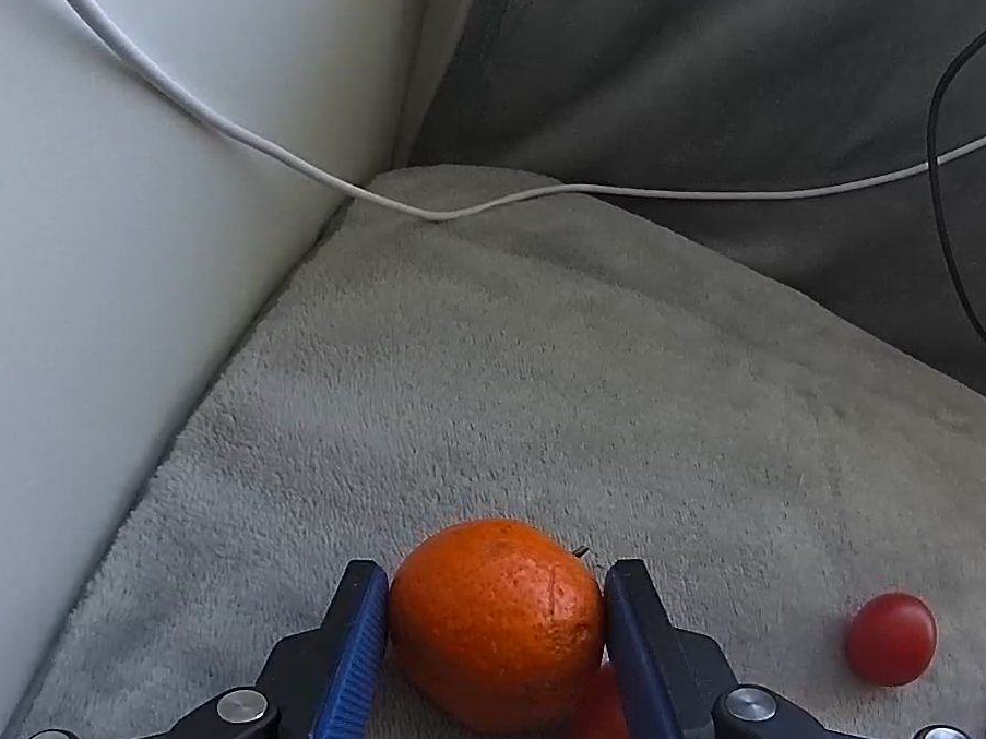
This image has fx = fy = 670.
If the red tomato seen at [889, 643] and the tangerine seen at [495, 608] are sorted by x with reverse=False, which ends up last, the tangerine seen at [495, 608] or the red tomato seen at [889, 643]?
a. the tangerine
b. the red tomato
b
Someone told to hand over the right one of the tangerine seen at [495, 608] and the red tomato seen at [889, 643], as seen in this photo, gives the tangerine seen at [495, 608]. Was that wrong?
a. yes
b. no
a
